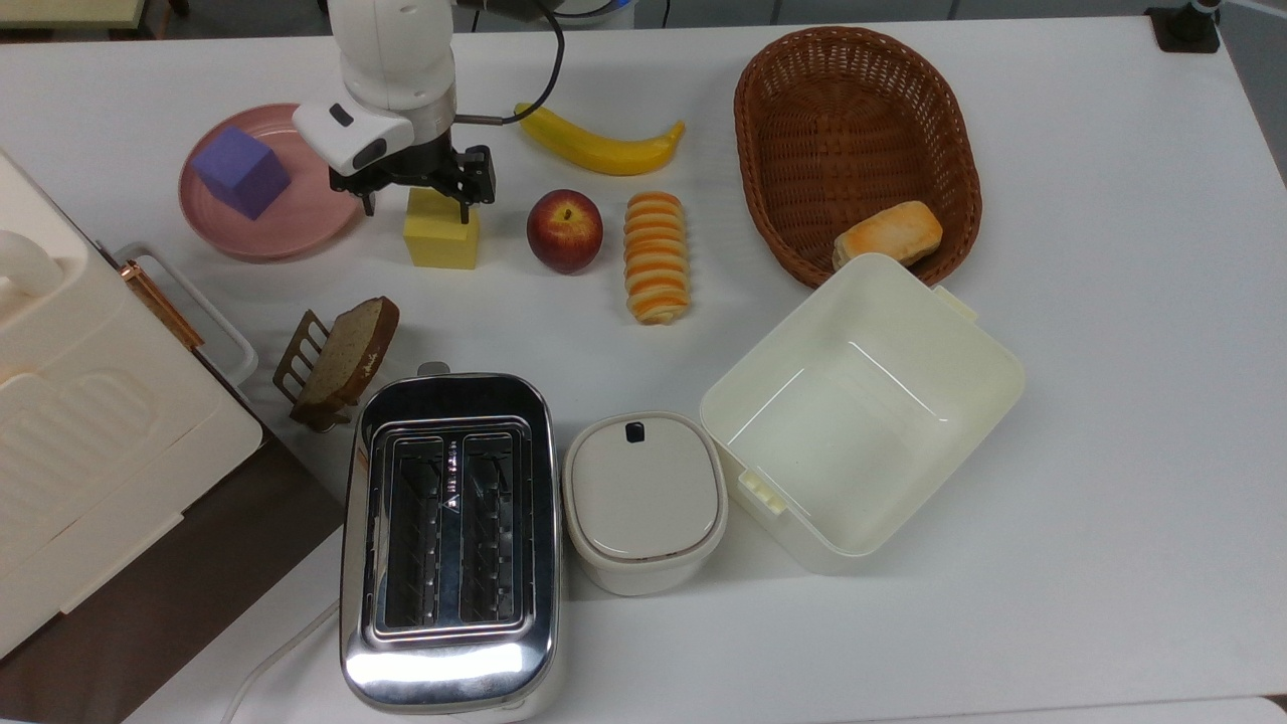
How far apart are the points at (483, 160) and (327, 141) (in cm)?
16.0
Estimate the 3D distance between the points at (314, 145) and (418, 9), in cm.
15.7
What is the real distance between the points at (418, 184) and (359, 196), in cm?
7.0
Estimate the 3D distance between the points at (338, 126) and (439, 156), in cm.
10.4
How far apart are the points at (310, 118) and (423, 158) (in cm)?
10.1
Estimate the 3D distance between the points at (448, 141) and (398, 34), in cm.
17.3
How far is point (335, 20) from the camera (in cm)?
62.6
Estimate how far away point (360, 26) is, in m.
0.62
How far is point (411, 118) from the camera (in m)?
0.71
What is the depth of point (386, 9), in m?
0.60
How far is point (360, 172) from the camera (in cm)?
85.8
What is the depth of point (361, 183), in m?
0.85
